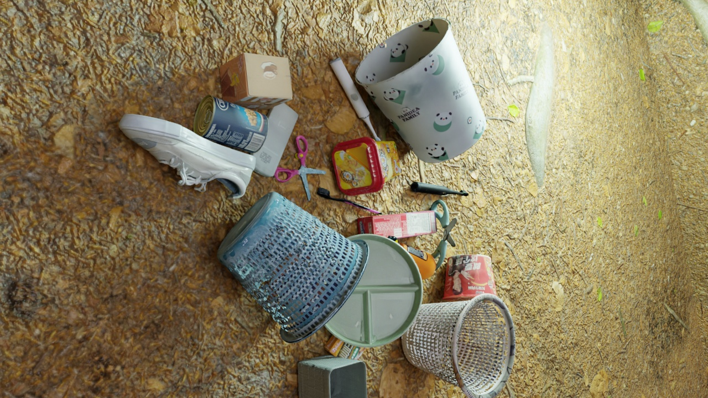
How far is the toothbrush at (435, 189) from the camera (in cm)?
129.7
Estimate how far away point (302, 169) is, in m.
1.01
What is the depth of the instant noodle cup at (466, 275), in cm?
126.7
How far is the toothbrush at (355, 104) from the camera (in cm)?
112.6
